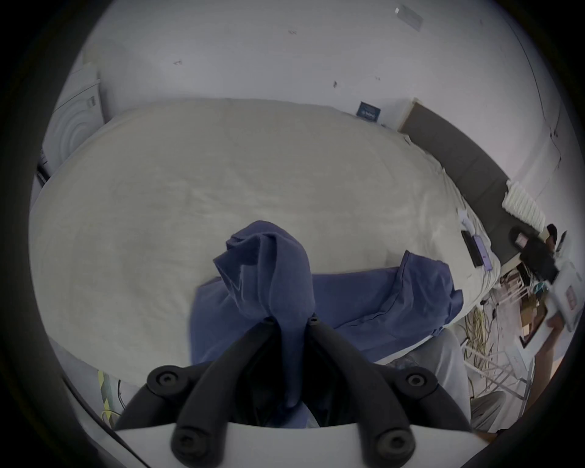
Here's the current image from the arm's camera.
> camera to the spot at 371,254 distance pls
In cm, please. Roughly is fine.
Approximately 30cm.
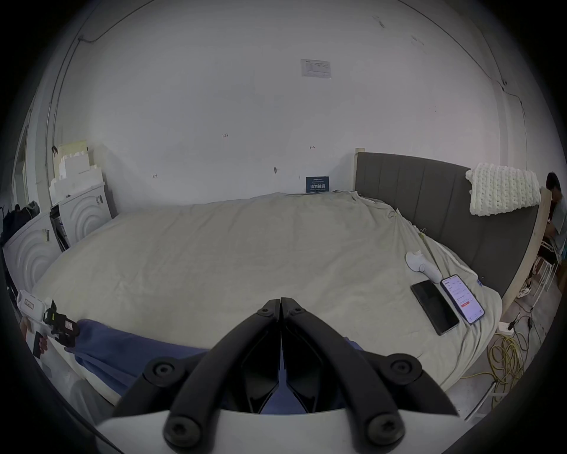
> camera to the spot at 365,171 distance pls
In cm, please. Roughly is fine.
Approximately 96cm.
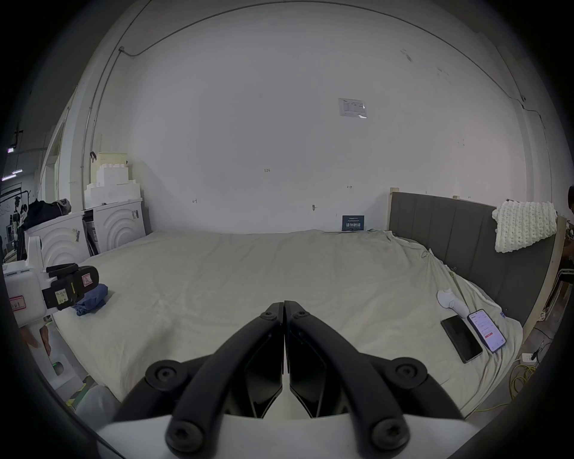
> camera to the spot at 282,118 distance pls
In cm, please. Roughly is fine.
Approximately 110cm.
